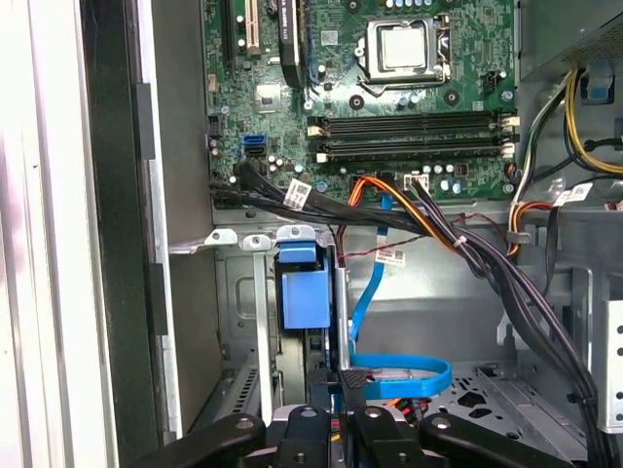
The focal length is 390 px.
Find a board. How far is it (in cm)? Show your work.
Position in the image: (483, 44)
Edge pixels: (207, 100), (513, 100)
Size in the image = 513 - 207 = 306 px
Physical size ≈ 24.5 cm
Distance = focal length · physical size / size in the image = 390 · 24.5 / 306 = 31.2 cm
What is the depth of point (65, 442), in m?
0.359
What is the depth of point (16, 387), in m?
0.356
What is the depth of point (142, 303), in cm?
16.4
